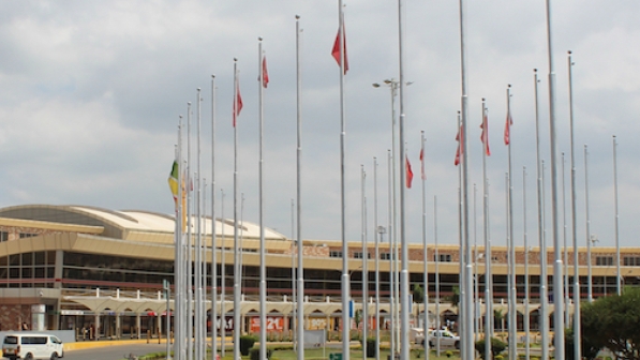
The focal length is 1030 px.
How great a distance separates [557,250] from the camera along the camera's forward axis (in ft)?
74.4

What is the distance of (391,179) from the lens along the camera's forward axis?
46.2 metres

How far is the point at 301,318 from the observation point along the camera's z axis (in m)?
28.7

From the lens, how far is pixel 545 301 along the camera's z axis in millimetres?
30741

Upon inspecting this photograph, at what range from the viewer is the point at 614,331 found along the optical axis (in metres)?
37.3

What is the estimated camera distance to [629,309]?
36954 millimetres
